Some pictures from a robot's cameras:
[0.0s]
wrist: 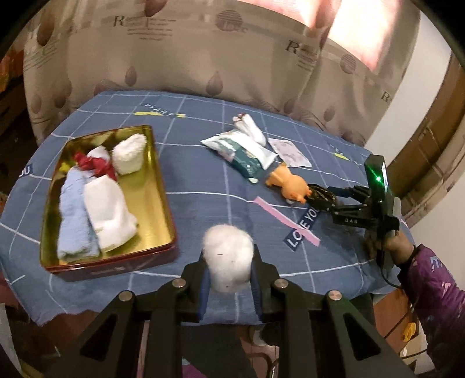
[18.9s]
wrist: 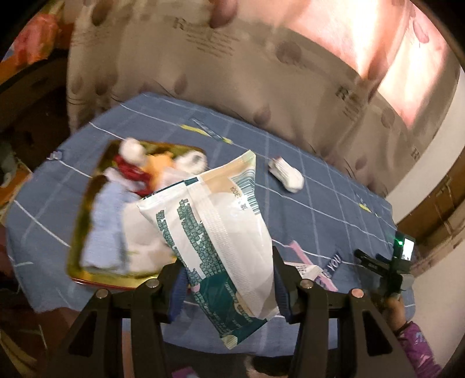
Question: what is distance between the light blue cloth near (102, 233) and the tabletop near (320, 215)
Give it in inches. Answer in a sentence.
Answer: distance from the light blue cloth near (102, 233) to the tabletop near (320, 215) is roughly 16.0 inches

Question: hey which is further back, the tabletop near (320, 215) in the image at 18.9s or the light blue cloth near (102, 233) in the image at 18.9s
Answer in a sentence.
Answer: Of the tabletop near (320, 215) in the image at 18.9s and the light blue cloth near (102, 233) in the image at 18.9s, the more distant from the viewpoint is the tabletop.

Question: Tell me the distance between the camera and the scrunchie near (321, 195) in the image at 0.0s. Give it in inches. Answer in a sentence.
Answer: The scrunchie near (321, 195) in the image at 0.0s lies at roughly 12.5 inches from the camera.

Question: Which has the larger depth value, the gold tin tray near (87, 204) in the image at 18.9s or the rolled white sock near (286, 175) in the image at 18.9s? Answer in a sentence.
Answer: As for the gold tin tray near (87, 204) in the image at 18.9s and the rolled white sock near (286, 175) in the image at 18.9s, the farther away is the rolled white sock.

